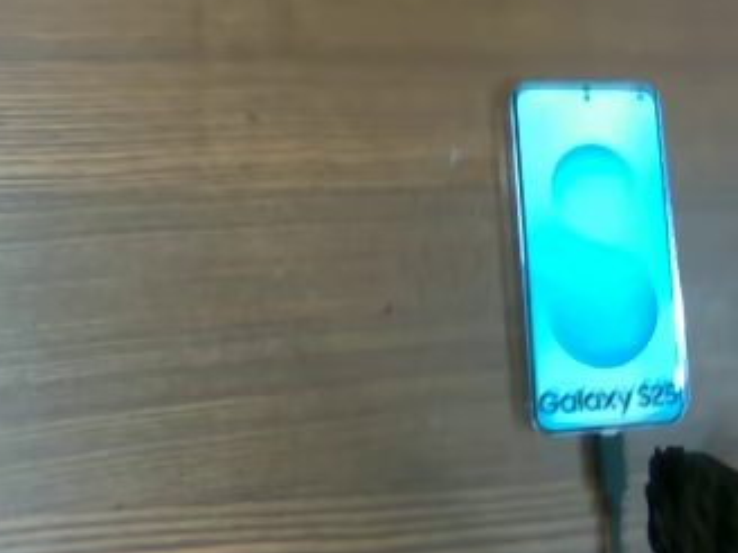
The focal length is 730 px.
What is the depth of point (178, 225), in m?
0.28
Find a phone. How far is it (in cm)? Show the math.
Pixel: (606, 358)
Edge pixels: (581, 81), (612, 431)
Size in the image = √((612 - 581)² + (431 - 81)²) = 351 px
True size ≈ 14.9 cm
Depth = focal length · true size / size in the image = 730 · 14.9 / 351 = 31.0 cm
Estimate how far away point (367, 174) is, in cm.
30.0
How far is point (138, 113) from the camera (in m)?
0.28
